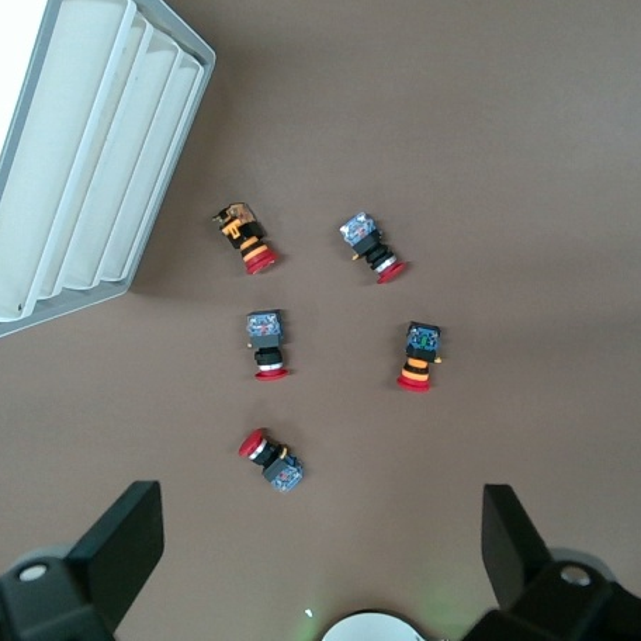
Need to know: does aligning with the white slotted rack near [0, 177] require a leftward move of the jaws?
A: No
B: Yes
B
In the wrist cam view, is the white slotted rack near [0, 177] up or down from where the gripper points, and by how much?
A: 13 centimeters down
B: 13 centimeters up
B
How much further along its pointing direction must the tool tip go to reach the level of the white slotted rack near [0, 177]?
A: 19 centimeters
B: 30 centimeters
A
